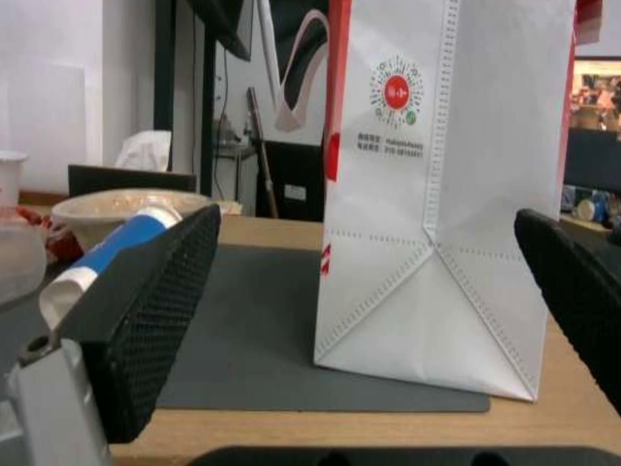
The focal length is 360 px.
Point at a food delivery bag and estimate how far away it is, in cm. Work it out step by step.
Pixel: (445, 191)
Endpoints: (324, 153), (564, 173)
Size in pixels = sqrt((564 - 324)^2 + (173 - 153)^2) = 241 px
True size: about 18.4 cm
Distance = focal length * true size / size in pixels = 360 * 18.4 / 241 = 27.5 cm
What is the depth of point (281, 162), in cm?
285.1
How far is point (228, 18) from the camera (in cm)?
108.9
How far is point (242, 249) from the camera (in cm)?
60.6
